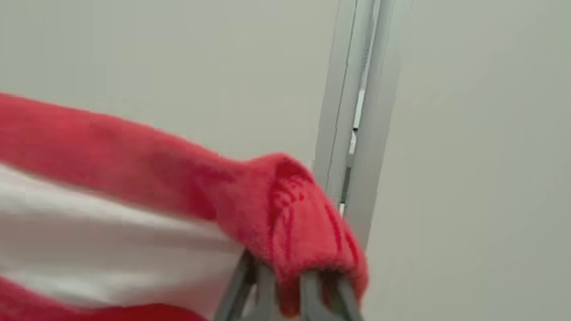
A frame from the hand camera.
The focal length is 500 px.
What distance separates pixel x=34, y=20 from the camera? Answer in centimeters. 67.9
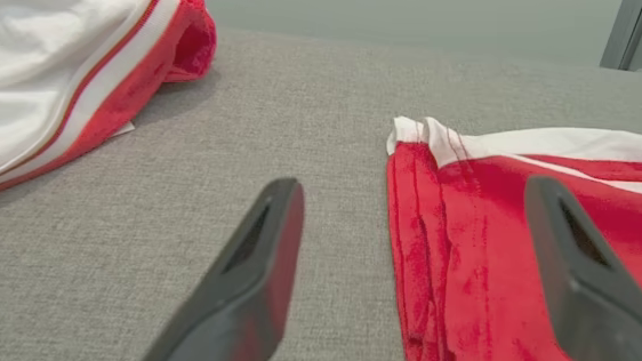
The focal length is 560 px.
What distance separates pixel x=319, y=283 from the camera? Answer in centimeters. 21.8
